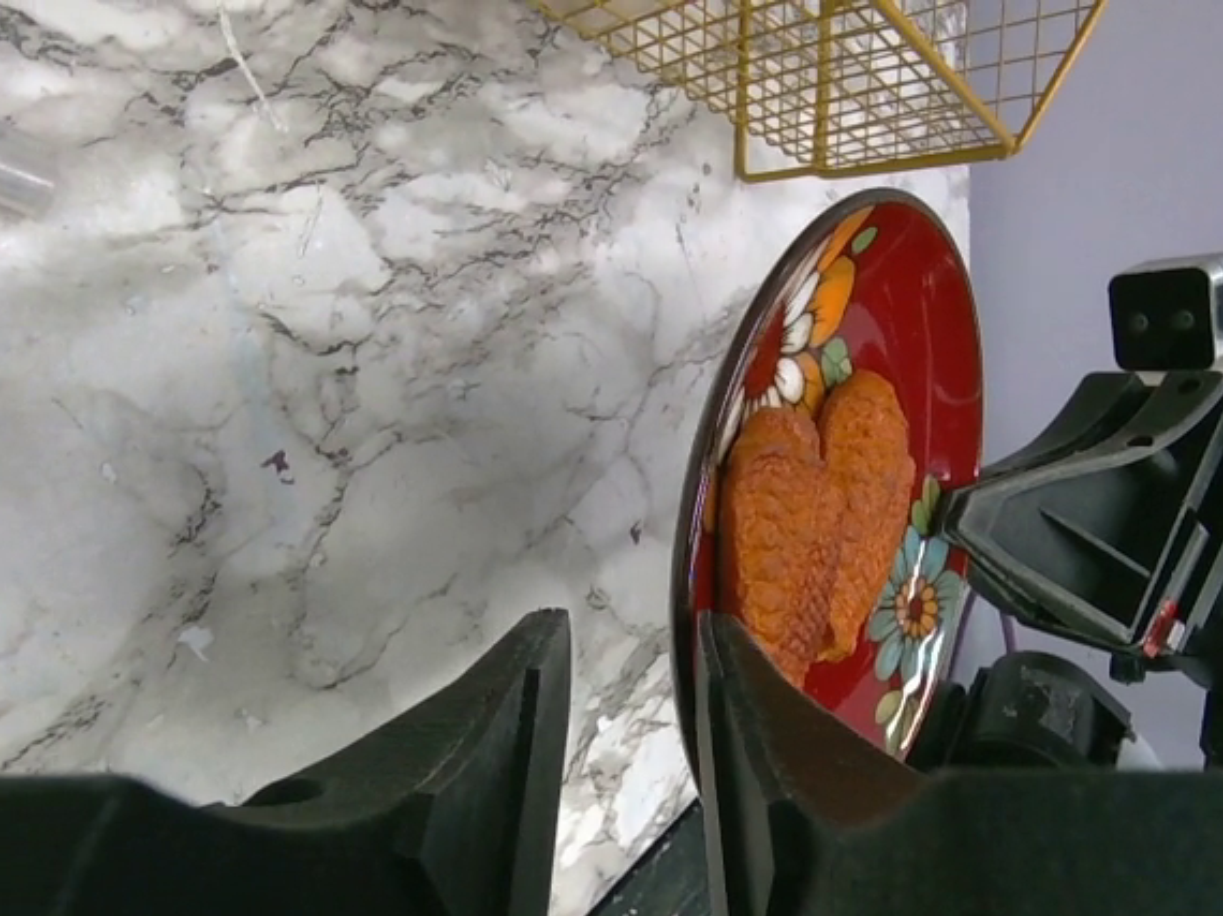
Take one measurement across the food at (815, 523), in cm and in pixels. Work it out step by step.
True size: about 5.5 cm
Endpoints: (808, 670), (820, 420)
Size in the image = sqrt((820 - 808)^2 + (670 - 420)^2) = 250 px
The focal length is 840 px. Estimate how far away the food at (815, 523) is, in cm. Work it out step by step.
Distance = focal length * true size / size in the image = 840 * 5.5 / 250 = 18.5 cm
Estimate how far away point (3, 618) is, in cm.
16.8
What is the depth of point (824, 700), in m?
0.222
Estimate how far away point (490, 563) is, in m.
0.276
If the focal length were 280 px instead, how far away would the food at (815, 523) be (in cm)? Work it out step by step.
Distance = focal length * true size / size in the image = 280 * 5.5 / 250 = 6.2 cm
